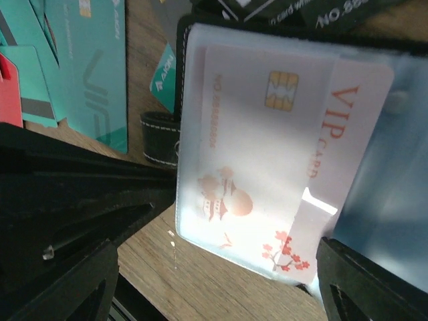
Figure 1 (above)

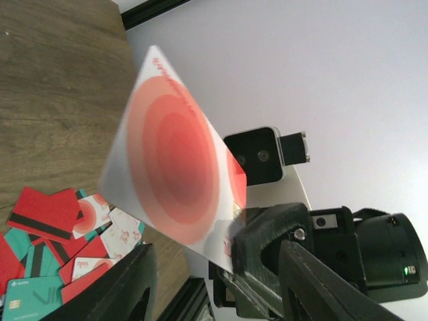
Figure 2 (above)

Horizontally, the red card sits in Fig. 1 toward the left.
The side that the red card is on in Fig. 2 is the left.
